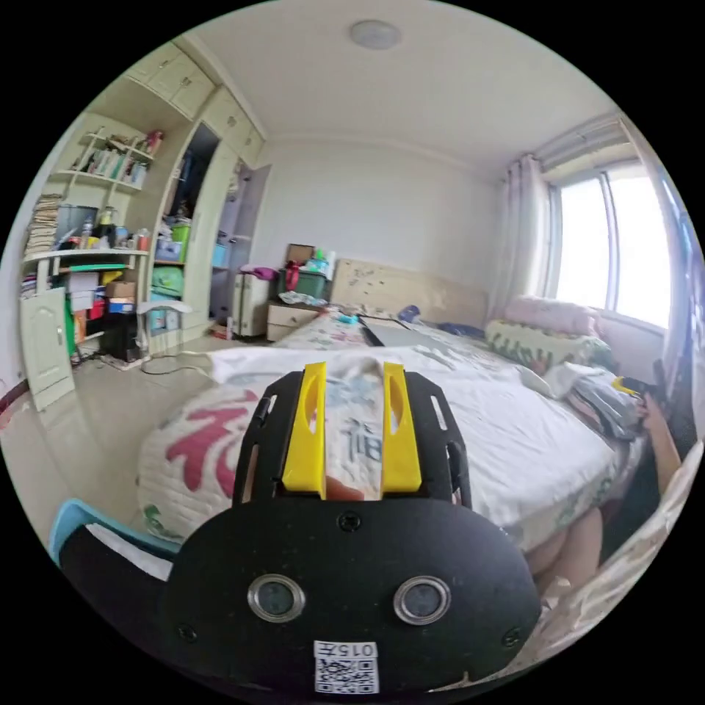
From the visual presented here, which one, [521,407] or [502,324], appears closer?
[521,407]

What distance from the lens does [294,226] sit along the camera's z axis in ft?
11.147

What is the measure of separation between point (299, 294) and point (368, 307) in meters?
1.185

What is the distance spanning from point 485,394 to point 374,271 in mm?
3476

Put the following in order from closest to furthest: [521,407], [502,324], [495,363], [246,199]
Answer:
[521,407]
[495,363]
[502,324]
[246,199]

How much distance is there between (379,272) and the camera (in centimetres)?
367.5

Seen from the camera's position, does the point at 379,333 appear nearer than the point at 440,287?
Yes

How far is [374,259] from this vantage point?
3.627m

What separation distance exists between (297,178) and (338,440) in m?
4.763

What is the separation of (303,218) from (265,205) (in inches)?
35.46

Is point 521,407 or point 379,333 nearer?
point 521,407

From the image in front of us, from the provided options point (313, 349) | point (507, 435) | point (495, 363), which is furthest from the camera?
point (495, 363)

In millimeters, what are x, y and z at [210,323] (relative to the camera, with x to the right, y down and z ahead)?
(-2847, -721, 3423)

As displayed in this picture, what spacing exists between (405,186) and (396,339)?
3719 millimetres

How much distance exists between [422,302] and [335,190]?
283.2 cm

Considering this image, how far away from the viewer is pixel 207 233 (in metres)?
2.608

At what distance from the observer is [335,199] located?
10.721 ft

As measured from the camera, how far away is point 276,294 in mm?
3399

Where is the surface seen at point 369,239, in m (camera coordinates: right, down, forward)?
(0.252, -2.284, 3.528)

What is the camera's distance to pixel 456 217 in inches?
132.17

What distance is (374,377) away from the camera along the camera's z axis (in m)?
0.781

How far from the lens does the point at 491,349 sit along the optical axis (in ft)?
7.735

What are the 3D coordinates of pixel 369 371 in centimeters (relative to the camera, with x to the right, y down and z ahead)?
(5.3, 4.6, 82.2)
